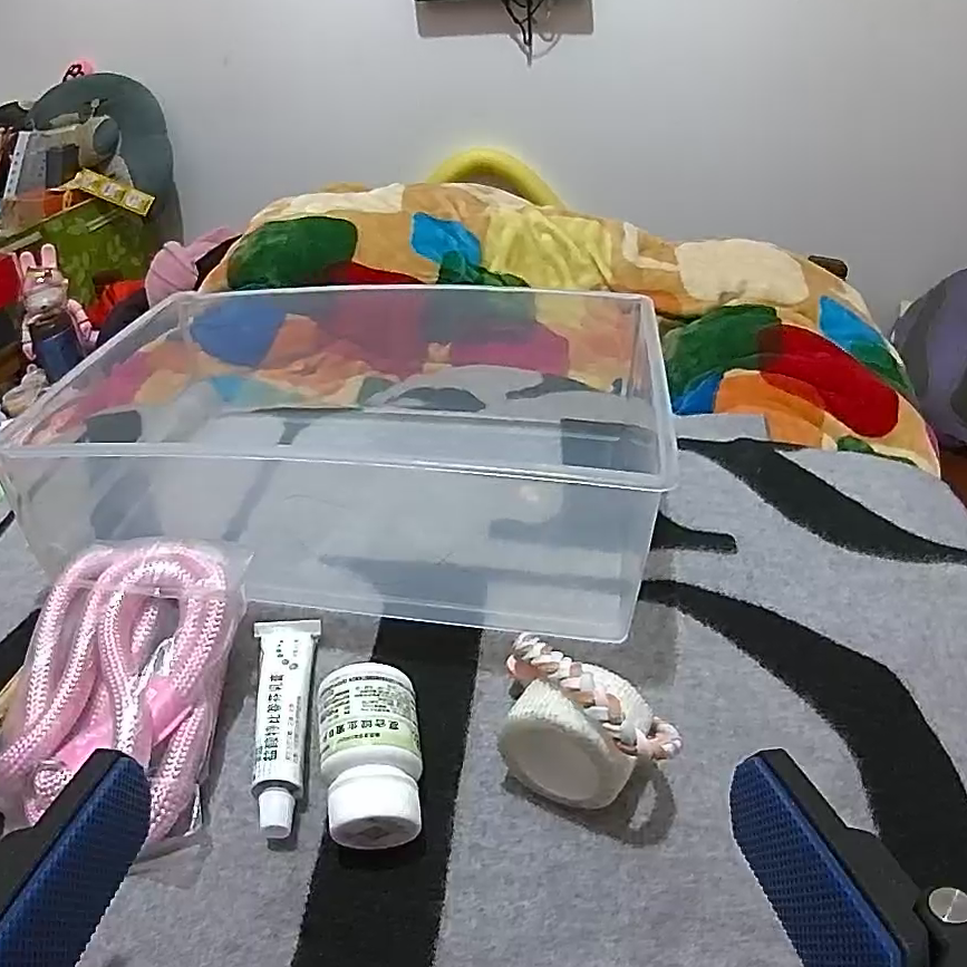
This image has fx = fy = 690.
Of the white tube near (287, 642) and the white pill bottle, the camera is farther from the white tube.
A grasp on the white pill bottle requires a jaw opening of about 27 millimetres.
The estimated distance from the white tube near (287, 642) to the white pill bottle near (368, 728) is 64 millimetres.
